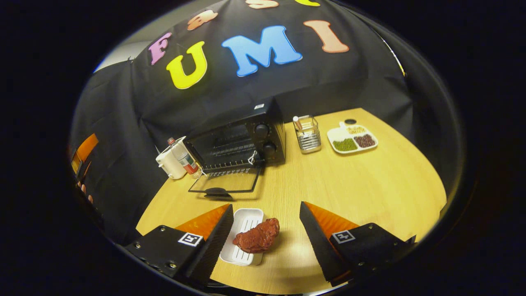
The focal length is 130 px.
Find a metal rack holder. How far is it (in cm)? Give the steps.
Pixel: (307, 135)
Endpoints: (296, 136), (319, 130)
Span in the image = sqrt((319 - 296)**2 + (136 - 130)**2) = 24 px
True span ~ 7.5 cm
Depth = focal length * true span / span in the image = 130 * 7.5 / 24 = 40.6 cm
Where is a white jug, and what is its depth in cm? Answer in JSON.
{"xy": [169, 164], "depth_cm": 53.2}
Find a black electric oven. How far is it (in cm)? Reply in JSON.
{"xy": [242, 142], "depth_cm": 53.1}
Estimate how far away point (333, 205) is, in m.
0.222
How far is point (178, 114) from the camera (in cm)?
71.6
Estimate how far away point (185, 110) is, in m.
0.698
